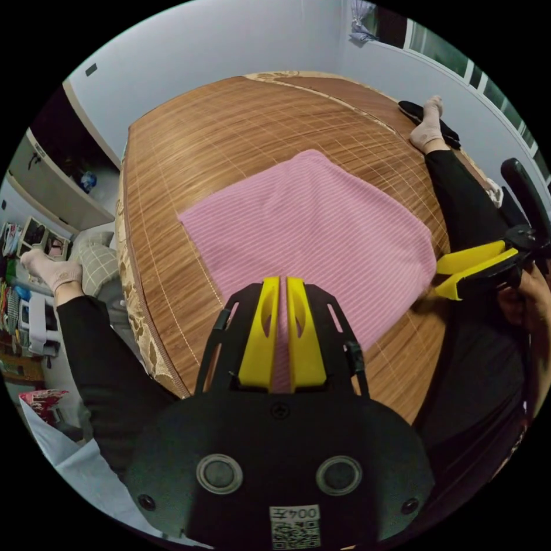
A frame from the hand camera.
How far off is pixel (252, 214) from whoever took this picture? I need it in cm. Answer: 21 cm.
What's the camera's distance to pixel (367, 155)? I need it in cm. Answer: 31 cm.
Can you tell how far pixel (186, 148) is from the camera? I need it in cm. Answer: 34 cm.
